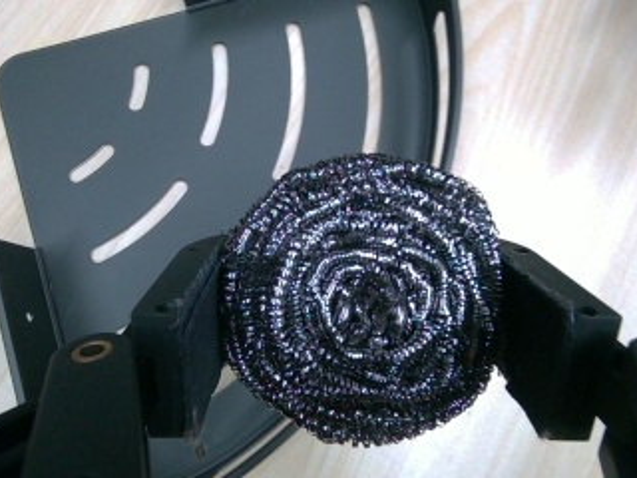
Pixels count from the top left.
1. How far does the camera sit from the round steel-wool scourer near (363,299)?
about 8.1 cm
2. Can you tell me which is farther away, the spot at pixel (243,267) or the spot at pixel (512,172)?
the spot at pixel (512,172)
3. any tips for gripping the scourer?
Squeeze gently, it's springy and can snag.
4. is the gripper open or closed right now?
It's partly open, with the jaws stopped on either side of an object.
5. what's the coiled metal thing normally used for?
Scrubbing pots and pans.
